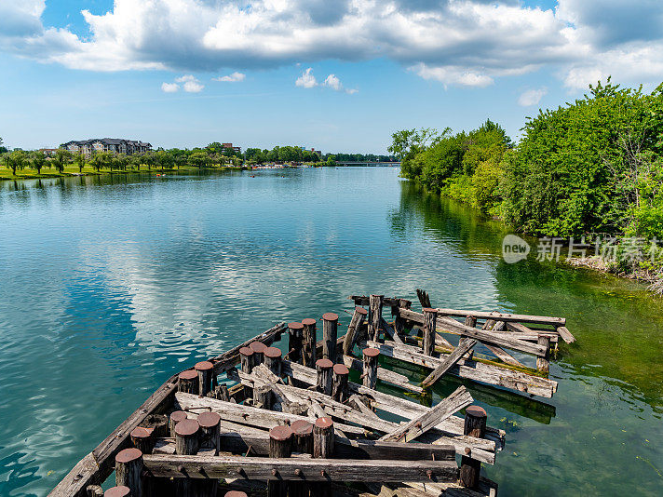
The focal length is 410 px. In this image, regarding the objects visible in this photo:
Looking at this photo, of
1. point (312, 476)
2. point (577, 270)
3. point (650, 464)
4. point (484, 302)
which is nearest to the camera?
point (312, 476)

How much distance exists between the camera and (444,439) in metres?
9.18

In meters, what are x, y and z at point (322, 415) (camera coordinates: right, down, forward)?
(-0.20, 3.92, 9.62)

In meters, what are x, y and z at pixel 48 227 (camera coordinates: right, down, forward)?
(-32.59, -2.40, 47.73)

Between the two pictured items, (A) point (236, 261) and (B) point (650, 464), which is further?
(A) point (236, 261)

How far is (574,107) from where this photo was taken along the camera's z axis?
3998cm

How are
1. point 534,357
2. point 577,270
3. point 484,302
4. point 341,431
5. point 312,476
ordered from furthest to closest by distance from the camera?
1. point 577,270
2. point 484,302
3. point 534,357
4. point 341,431
5. point 312,476

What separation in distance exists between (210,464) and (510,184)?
4416cm

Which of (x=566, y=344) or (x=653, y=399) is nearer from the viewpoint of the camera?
(x=653, y=399)

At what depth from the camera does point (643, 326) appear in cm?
2069

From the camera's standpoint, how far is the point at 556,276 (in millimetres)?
30150

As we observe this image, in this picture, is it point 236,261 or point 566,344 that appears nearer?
point 566,344

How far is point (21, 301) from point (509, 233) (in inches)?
1775

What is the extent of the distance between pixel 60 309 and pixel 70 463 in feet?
44.6

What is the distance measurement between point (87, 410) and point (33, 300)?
44.7 ft

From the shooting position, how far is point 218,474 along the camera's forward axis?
7367 mm

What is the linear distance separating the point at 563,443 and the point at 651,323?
13.3 meters

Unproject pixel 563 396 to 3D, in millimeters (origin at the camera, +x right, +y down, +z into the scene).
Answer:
(8325, 5323, 14597)

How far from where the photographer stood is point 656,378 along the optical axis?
15.8 m

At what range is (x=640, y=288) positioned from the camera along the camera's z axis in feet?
87.5

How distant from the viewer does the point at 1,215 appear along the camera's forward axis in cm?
5581

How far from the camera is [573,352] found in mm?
18015

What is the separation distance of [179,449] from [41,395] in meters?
10.5
